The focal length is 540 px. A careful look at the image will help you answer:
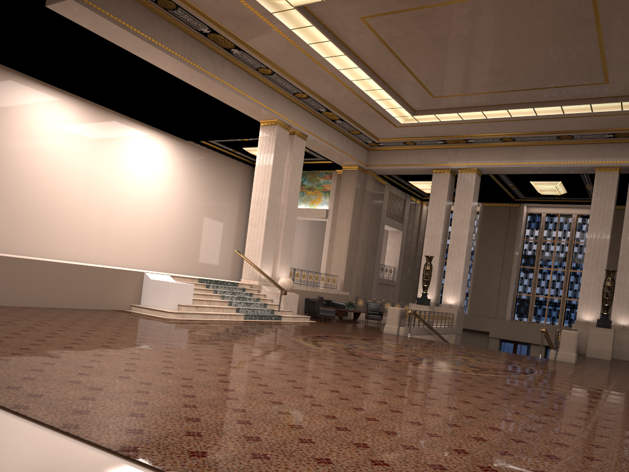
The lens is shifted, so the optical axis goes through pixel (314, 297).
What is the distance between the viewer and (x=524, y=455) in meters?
4.17

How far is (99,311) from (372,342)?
618cm

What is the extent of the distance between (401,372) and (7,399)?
544cm

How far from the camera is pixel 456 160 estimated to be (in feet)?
68.3

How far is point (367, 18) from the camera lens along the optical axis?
1253 cm

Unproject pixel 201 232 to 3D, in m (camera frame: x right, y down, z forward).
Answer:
(-4.82, -2.80, 23.12)

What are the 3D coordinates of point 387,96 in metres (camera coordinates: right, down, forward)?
(2.28, -6.30, 16.94)

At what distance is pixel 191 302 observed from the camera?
44.6 ft

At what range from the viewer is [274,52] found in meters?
14.7

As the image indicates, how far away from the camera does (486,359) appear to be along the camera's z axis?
38.8ft

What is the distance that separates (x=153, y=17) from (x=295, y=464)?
504 inches

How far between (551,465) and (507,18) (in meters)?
11.0

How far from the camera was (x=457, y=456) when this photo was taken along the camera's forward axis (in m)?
3.91

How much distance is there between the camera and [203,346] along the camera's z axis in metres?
8.17

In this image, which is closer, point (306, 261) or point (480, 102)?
point (480, 102)

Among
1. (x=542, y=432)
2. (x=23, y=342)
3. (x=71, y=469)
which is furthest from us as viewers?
(x=23, y=342)

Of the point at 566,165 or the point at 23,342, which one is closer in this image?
the point at 23,342

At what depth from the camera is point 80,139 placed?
17.9 meters

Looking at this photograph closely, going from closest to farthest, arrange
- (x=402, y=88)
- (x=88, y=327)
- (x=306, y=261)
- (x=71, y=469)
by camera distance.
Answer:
1. (x=71, y=469)
2. (x=88, y=327)
3. (x=402, y=88)
4. (x=306, y=261)

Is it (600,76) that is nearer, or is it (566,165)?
(600,76)

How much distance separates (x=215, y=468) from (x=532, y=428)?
3413mm

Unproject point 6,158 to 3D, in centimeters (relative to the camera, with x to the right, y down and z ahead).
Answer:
(-907, -410, 1594)

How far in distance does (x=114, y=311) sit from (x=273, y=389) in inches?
311
